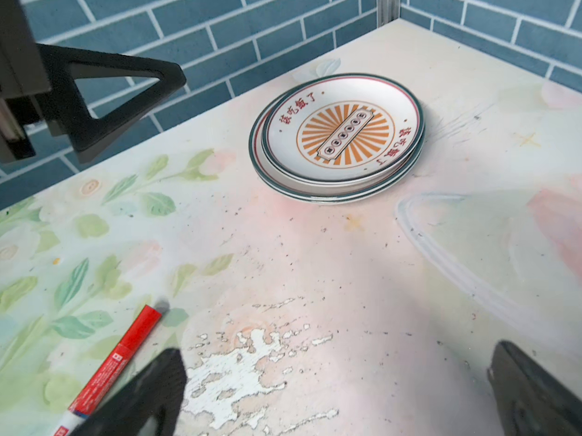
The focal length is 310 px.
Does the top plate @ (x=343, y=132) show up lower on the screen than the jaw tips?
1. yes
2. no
2. no
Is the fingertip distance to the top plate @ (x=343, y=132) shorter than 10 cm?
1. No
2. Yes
1. No
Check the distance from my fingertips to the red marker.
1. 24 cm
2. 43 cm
1. 24 cm
